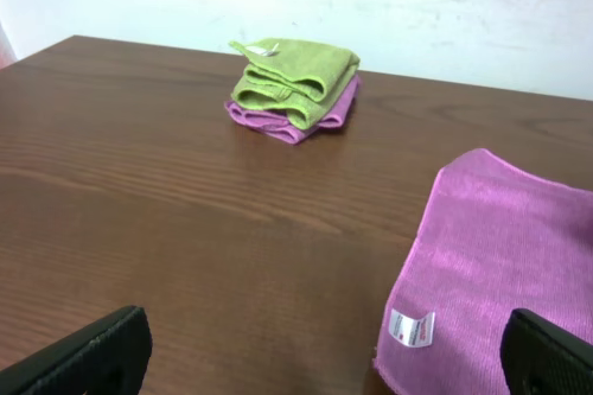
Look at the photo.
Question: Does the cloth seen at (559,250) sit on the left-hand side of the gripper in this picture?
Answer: No.

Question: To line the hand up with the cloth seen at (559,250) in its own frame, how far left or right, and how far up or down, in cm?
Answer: 20 cm to the right, 12 cm down.

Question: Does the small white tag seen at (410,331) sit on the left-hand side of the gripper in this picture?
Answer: No.

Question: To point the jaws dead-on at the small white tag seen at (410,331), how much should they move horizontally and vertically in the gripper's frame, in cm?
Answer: 6 cm to the right, 13 cm down.

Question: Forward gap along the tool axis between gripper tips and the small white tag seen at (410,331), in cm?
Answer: Roughly 12 cm.

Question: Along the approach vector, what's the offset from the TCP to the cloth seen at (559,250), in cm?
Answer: Roughly 20 cm.

